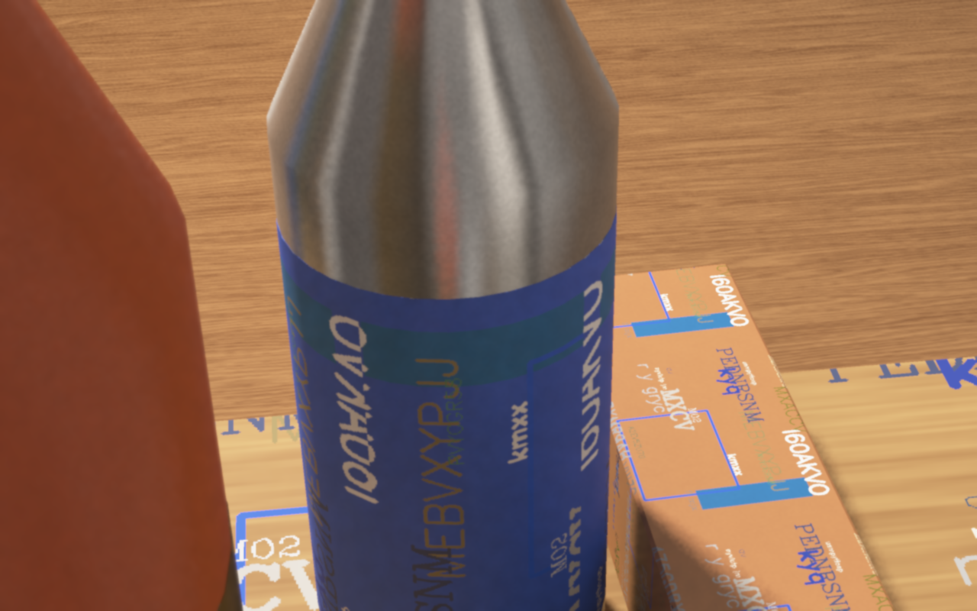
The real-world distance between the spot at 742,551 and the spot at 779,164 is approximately 161.0 centimetres.
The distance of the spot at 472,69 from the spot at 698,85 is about 182.7 centimetres.
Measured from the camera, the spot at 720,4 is 224.2 centimetres away.
